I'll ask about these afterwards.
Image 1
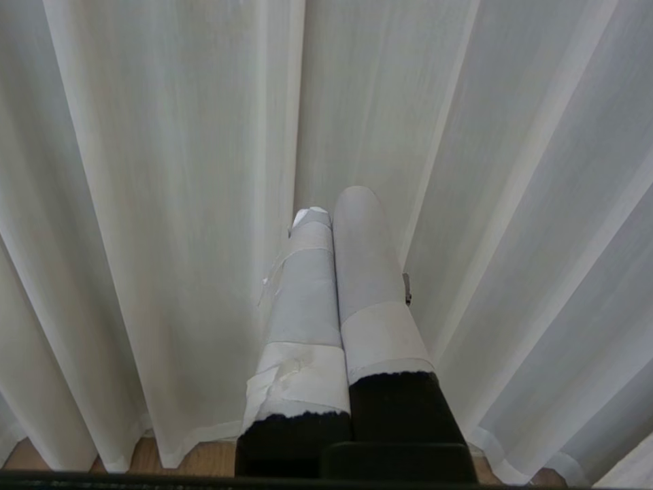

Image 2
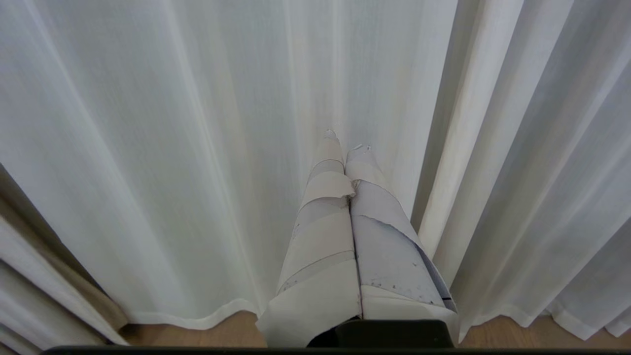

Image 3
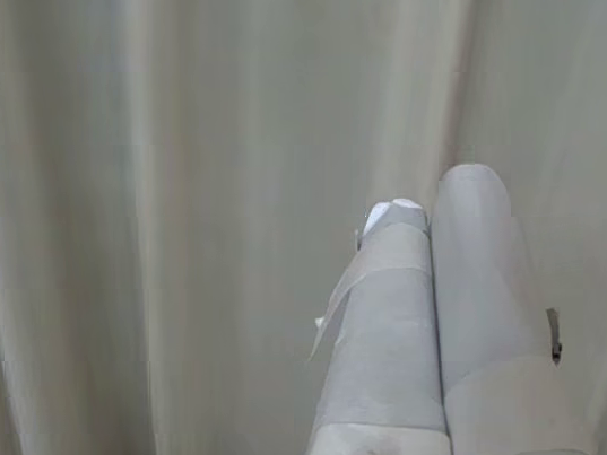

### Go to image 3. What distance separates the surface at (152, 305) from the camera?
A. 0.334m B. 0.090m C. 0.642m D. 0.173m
C

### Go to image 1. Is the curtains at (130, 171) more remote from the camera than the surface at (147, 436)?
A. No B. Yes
A

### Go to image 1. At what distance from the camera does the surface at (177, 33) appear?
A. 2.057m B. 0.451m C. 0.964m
B

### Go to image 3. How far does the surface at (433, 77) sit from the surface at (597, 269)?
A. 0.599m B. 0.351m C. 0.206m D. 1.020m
C

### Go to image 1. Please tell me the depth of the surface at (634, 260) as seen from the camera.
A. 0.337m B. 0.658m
B

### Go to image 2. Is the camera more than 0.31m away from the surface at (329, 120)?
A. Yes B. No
A

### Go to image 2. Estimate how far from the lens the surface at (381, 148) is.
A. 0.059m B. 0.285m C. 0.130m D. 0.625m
D

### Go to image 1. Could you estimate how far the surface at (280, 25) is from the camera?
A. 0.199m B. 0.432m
B

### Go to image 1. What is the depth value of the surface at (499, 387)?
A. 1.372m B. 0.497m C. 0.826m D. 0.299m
C

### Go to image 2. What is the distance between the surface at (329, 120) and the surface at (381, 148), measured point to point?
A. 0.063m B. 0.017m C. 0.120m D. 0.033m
C

